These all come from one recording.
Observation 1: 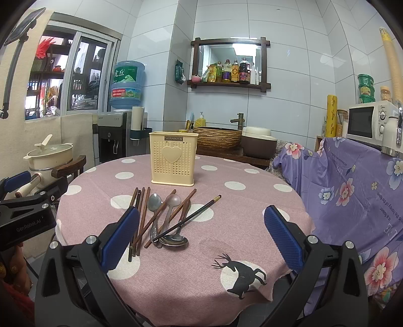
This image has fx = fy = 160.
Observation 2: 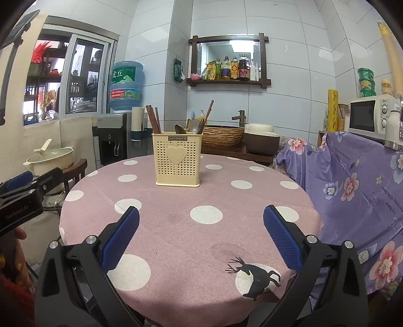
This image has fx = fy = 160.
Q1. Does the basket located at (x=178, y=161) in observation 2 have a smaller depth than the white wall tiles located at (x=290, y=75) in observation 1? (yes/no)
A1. Yes.

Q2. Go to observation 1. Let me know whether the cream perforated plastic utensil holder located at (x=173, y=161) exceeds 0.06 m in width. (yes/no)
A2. Yes.

